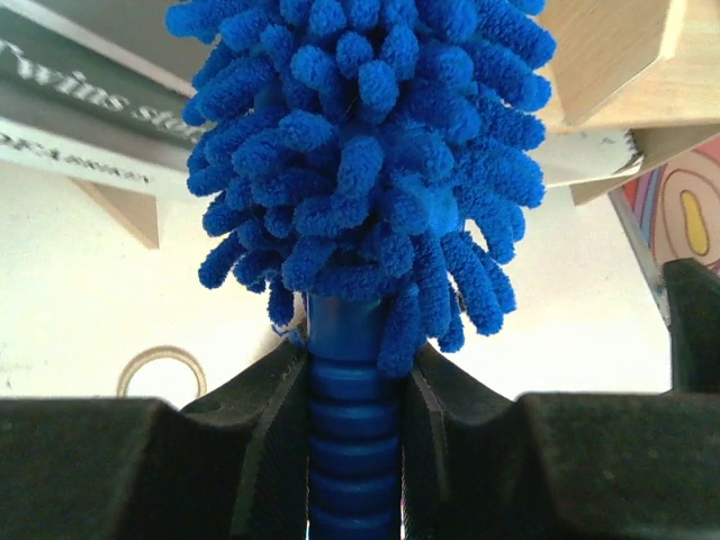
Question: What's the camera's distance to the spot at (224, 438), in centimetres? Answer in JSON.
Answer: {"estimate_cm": 4.5}

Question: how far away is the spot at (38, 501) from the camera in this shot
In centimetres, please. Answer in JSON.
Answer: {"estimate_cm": 3.0}

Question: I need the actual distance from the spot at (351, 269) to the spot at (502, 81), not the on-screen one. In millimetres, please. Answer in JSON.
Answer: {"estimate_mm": 52}

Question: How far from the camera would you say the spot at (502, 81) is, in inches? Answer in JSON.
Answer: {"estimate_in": 3.8}

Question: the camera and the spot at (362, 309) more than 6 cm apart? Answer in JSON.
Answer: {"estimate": true}

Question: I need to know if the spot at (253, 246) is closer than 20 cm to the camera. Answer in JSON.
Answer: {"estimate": true}

